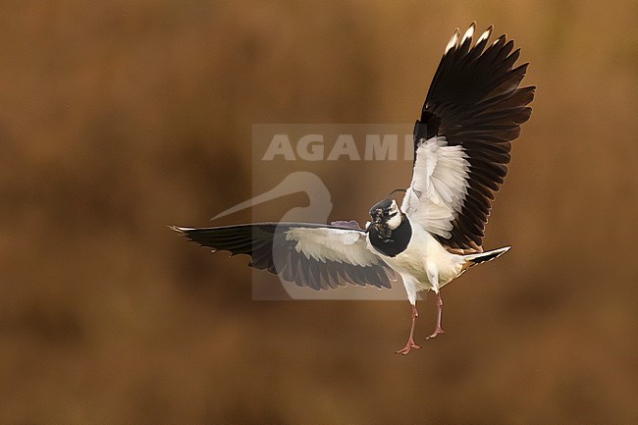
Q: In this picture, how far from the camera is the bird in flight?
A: It's 1.82 m away.
